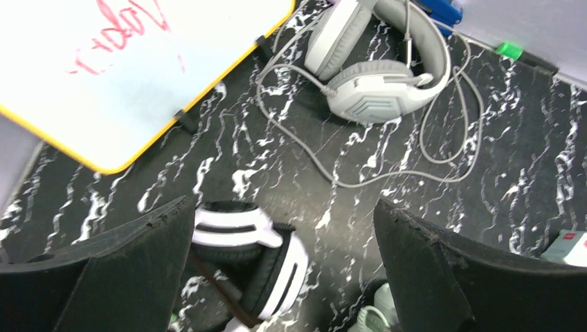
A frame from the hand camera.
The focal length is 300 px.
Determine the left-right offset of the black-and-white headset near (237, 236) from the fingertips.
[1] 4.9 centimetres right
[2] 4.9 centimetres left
[2] 4.9 centimetres left
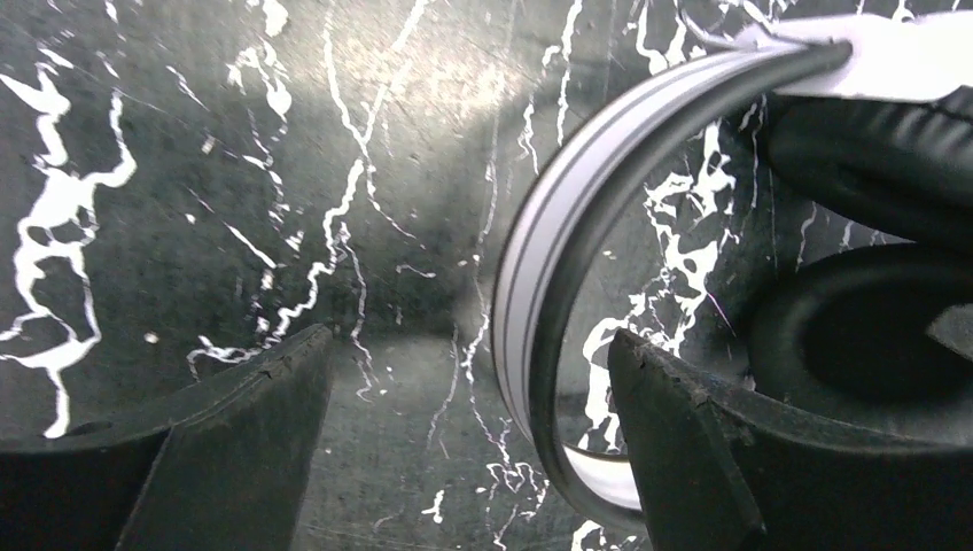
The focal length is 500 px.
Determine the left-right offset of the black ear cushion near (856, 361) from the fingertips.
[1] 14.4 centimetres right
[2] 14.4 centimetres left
[1] 14.4 centimetres right
